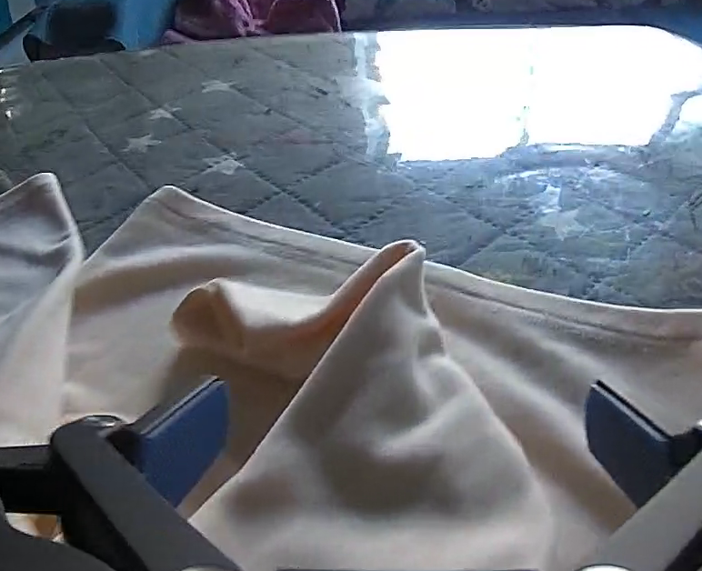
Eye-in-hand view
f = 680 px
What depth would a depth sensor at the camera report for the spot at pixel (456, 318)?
268 millimeters
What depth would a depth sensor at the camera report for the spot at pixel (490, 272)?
298 millimeters
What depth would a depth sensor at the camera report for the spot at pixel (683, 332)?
234 millimeters
